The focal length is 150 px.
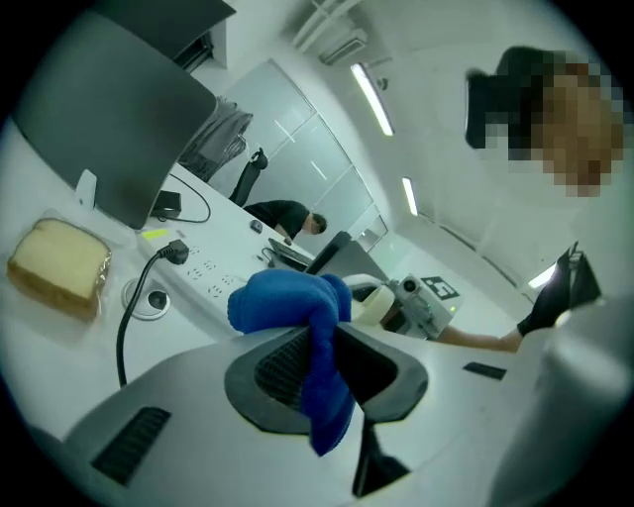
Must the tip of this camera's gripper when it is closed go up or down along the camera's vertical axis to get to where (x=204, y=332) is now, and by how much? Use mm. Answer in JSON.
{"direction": "down", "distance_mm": 58}

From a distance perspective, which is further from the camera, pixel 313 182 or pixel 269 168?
pixel 313 182

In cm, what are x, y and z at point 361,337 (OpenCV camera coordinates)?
(2.2, 4.6, 7.4)

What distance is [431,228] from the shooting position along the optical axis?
13.099 ft

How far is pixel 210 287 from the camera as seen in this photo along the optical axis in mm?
200

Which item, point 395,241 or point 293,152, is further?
point 395,241

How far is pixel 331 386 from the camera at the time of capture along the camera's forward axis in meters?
0.09

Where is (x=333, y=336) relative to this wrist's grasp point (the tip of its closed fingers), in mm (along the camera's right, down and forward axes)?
(0, 2, -18)

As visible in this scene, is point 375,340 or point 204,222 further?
point 204,222

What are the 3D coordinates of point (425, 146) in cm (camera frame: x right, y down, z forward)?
(204.0, -208.6, 221.2)

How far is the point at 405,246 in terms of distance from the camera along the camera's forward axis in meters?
4.20

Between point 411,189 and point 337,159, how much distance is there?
65.41 inches

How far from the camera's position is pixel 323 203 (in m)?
2.94

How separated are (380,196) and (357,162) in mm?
1193

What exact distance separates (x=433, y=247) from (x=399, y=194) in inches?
70.92

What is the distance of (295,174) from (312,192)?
471 millimetres

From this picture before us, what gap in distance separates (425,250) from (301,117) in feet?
14.36

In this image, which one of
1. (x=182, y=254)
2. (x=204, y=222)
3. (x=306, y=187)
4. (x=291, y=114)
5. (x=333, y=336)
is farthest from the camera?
(x=306, y=187)

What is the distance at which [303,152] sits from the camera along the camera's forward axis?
222.2 cm

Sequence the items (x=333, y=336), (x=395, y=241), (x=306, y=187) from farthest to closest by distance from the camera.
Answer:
1. (x=395, y=241)
2. (x=306, y=187)
3. (x=333, y=336)

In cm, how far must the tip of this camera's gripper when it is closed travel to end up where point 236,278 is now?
22.9

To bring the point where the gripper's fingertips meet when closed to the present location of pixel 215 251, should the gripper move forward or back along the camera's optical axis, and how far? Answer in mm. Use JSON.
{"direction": "forward", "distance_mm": 214}

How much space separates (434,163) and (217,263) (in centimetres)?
379.6

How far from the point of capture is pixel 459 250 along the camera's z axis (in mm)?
3318

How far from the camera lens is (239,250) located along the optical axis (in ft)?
1.40

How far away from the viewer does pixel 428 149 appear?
2.21m

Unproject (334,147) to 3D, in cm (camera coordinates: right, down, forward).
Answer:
(23.9, -189.6, 236.2)
